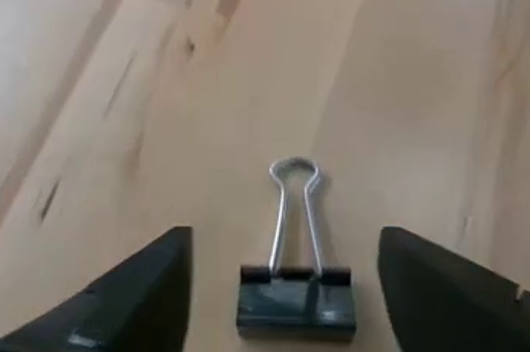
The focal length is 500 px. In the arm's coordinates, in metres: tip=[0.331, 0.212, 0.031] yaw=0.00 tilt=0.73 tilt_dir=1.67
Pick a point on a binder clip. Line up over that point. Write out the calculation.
Binder clip: at (294, 299)
Spot straight below the gripper: (298, 280)
Offset right in the picture ~ -0.001 m
Offset up in the picture ~ -0.006 m
Picture right, in the arm's axes = (cos(yaw), sin(yaw)) = (cos(0.00), sin(0.00)) = (1.000, 0.000)
Picture up, in the arm's axes = (-sin(yaw), cos(yaw)) = (0.000, 1.000)
Move = offset right * picture right + offset up * picture up = -0.001 * (1.000, 0.000) + (-0.006) * (0.000, 1.000) = (-0.001, -0.006) m
Goal = tip + move = (0.331, 0.212) + (-0.001, -0.006) = (0.330, 0.206) m
Distance to move = sqrt((-0.001)**2 + (-0.006)**2) = 0.006 m
Already lined up (within 0.02 m)? 0.006 < 0.02, so yes
